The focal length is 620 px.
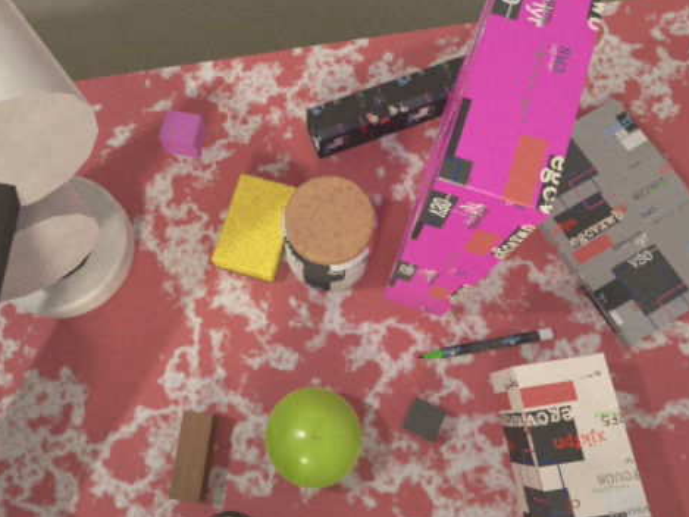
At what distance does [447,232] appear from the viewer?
37.8 cm

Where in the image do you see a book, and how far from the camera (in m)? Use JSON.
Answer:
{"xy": [635, 229], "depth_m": 0.608}

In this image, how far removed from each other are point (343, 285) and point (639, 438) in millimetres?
294

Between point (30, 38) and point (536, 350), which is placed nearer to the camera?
point (30, 38)

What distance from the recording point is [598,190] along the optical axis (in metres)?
0.618

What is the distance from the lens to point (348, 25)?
3.420ft

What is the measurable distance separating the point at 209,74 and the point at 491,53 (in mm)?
404

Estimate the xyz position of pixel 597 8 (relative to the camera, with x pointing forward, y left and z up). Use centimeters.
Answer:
(34.0, -13.6, 13.6)

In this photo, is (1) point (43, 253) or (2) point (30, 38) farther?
(1) point (43, 253)

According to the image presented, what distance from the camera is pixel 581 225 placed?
0.607 metres

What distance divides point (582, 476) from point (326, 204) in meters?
0.288

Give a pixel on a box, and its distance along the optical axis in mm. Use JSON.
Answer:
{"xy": [382, 109], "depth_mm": 600}

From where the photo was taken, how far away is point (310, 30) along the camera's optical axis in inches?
40.71

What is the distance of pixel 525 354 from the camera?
1.924ft

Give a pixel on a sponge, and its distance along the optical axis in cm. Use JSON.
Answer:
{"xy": [253, 229], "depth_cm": 57.9}

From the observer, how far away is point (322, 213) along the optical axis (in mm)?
507

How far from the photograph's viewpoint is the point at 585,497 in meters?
0.486

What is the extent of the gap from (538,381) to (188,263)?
33.4cm

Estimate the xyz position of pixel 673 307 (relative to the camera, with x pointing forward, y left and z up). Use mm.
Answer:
(589, -300, -44)

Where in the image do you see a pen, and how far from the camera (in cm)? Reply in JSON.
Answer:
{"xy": [489, 344], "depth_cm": 57.8}

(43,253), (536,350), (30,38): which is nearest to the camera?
(30,38)
